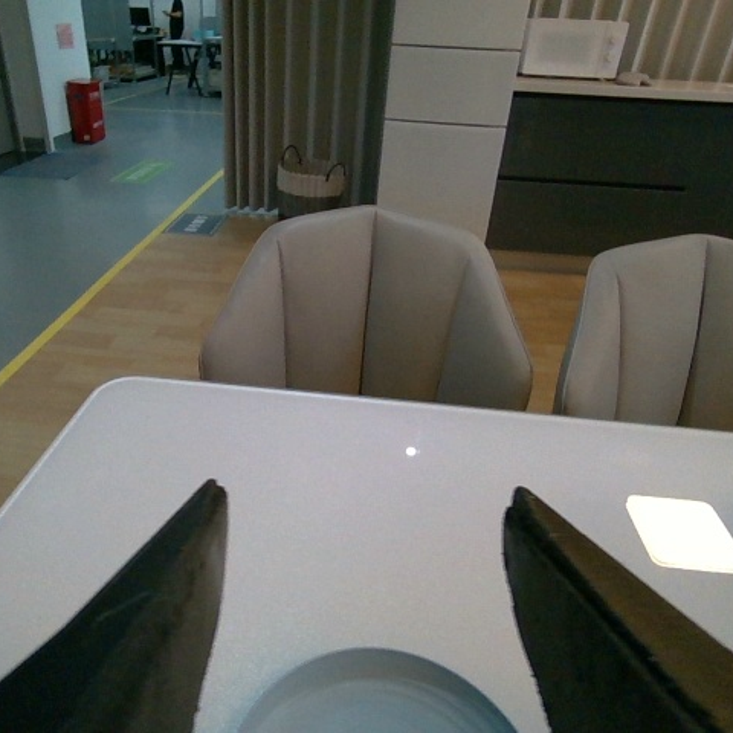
Prompt: For the fingers to point straight at the plate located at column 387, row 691, how much horizontal and vertical travel is needed in centimetres?
Response: right by 4.7, then down by 33.8

Prompt: What is the forward (approach-axis) distance from the jaw tips to the plate in centimetres? Number only.
Response: 18.1

